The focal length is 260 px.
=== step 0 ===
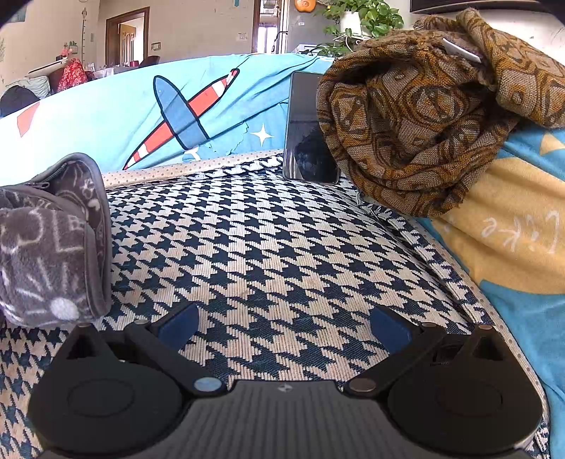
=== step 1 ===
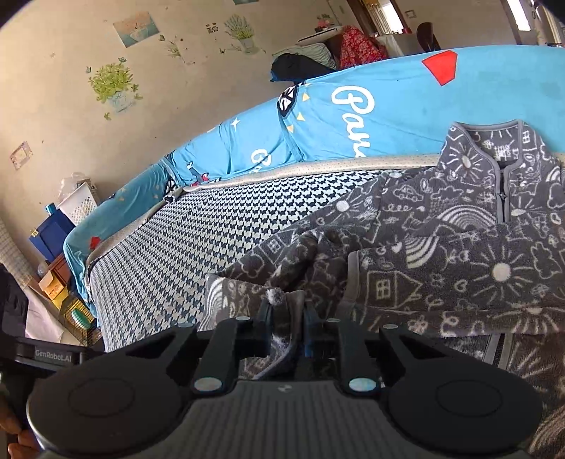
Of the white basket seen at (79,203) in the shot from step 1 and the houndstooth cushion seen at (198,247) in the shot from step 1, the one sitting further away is the white basket.
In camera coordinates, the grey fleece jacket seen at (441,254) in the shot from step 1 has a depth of nineteen centimetres.
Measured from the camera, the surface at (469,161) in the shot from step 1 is twenty-five centimetres away.
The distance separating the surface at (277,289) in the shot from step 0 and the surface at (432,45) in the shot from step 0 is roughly nineteen centimetres.
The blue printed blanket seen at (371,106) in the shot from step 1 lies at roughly thirty-eight centimetres from the camera.
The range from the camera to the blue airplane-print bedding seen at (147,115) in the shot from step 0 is thirty centimetres.
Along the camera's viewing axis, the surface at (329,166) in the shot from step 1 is forty-six centimetres out.
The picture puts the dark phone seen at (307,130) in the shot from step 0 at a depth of thirty-three centimetres.
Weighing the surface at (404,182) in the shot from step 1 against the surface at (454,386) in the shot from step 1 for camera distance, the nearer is the surface at (454,386) in the shot from step 1.
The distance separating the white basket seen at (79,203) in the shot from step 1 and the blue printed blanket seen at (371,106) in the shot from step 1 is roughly one hundred forty-four centimetres.
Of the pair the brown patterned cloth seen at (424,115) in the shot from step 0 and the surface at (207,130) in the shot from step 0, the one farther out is the surface at (207,130) in the shot from step 0.
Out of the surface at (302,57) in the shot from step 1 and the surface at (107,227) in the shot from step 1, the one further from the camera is the surface at (302,57) in the shot from step 1.
